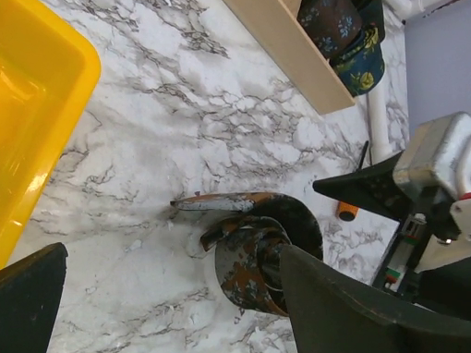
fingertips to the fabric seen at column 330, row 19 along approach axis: 14 in
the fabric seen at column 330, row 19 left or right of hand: right
